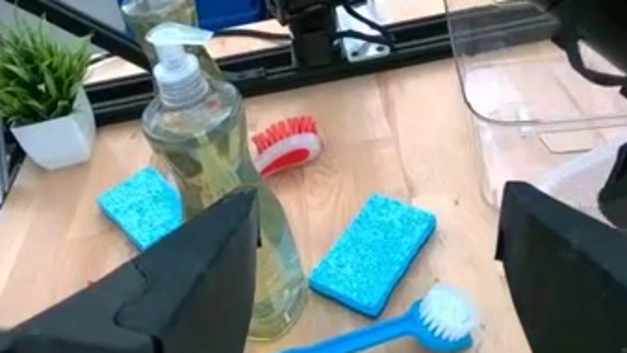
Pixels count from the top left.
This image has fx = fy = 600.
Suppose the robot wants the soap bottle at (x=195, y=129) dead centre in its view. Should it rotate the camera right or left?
Left

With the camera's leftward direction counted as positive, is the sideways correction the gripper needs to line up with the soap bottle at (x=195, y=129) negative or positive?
Positive

